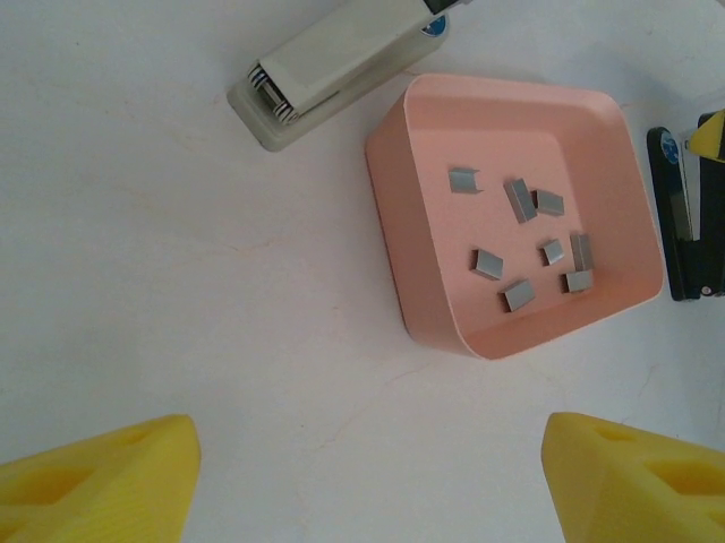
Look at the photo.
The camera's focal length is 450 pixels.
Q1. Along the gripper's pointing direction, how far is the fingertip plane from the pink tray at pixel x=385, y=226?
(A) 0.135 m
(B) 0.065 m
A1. (A)

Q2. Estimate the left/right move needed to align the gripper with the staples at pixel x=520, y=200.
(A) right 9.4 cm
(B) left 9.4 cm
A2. (A)

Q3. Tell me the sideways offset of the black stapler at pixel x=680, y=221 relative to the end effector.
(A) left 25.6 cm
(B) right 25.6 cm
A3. (B)

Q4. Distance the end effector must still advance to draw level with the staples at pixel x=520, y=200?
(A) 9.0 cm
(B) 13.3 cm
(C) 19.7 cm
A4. (C)

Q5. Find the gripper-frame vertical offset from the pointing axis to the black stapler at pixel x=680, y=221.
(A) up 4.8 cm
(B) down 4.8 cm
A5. (B)

